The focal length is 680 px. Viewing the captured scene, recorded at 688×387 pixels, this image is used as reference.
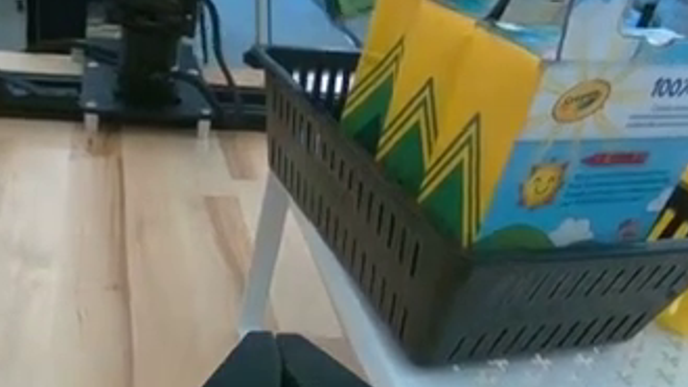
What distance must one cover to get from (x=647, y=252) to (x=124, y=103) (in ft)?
1.744

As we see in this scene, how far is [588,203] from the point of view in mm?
200

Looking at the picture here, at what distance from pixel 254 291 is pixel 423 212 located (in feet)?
0.759

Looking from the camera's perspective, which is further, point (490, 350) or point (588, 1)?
point (490, 350)

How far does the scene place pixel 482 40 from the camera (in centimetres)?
18.4

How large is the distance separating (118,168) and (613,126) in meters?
0.456

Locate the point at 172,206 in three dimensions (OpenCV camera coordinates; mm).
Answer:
(-137, 10, 531)

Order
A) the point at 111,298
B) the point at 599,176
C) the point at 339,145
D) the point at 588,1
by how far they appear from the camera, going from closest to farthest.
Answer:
the point at 588,1 → the point at 599,176 → the point at 339,145 → the point at 111,298

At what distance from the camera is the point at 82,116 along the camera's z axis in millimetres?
629

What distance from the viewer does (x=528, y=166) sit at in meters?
0.182

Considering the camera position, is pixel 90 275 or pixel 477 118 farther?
pixel 90 275

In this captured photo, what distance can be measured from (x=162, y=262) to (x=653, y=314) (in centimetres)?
32.1

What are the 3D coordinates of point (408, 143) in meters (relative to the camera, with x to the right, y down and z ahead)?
(0.018, -0.015, 0.210)

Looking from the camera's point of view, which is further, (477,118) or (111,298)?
(111,298)

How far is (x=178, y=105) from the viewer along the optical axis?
655 mm

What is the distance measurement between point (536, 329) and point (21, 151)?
1.578ft

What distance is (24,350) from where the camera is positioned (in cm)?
35.7

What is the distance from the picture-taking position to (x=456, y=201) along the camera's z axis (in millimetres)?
191

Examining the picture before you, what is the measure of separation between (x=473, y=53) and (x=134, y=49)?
0.506 meters

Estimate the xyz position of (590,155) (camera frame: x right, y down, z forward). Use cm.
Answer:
(6.2, -0.9, 19.0)

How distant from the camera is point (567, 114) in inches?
7.05

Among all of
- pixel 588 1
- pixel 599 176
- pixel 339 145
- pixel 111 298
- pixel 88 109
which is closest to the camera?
pixel 588 1

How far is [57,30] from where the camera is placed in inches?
40.74
